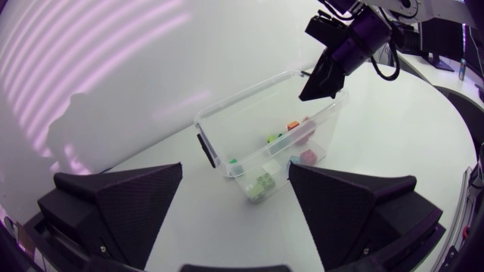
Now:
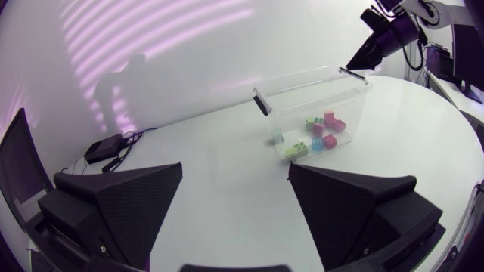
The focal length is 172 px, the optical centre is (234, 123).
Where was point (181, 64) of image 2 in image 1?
[118, 94]
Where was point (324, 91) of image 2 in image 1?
[284, 101]
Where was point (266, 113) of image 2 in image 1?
[214, 164]
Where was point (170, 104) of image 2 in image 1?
[117, 140]
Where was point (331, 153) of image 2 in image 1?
hidden
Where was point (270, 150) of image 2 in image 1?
[232, 186]
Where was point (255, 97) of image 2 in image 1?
[198, 136]
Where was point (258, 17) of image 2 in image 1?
[196, 22]
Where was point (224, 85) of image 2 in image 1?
[170, 108]
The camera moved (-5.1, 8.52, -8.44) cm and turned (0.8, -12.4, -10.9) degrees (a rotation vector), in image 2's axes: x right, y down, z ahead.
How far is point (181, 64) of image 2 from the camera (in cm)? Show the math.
In image 1: (118, 94)
Lens distortion: too large to triangulate
Estimated depth ≈ 66.3 cm
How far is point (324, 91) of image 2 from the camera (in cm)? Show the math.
In image 1: (284, 101)
Lens distortion: too large to triangulate
Estimated depth ≈ 48.5 cm
